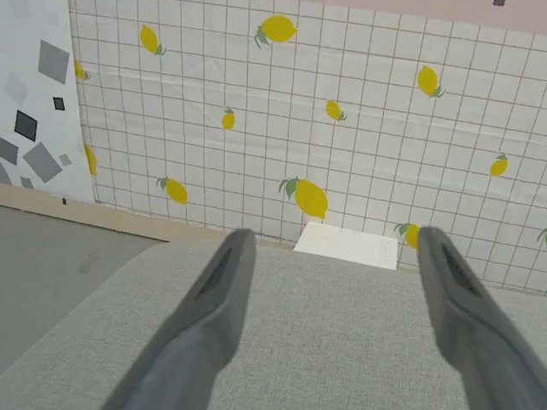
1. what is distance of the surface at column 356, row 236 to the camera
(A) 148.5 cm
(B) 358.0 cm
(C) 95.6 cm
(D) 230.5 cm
C
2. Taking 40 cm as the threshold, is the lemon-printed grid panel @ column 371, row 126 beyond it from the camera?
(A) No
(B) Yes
B
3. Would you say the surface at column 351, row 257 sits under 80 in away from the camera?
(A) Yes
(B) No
A
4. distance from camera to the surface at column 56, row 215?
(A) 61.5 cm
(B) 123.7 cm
B
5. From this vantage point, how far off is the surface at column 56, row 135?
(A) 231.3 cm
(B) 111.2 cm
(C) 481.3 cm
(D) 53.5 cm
B
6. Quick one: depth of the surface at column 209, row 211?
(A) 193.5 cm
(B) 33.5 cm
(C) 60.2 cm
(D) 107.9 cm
D
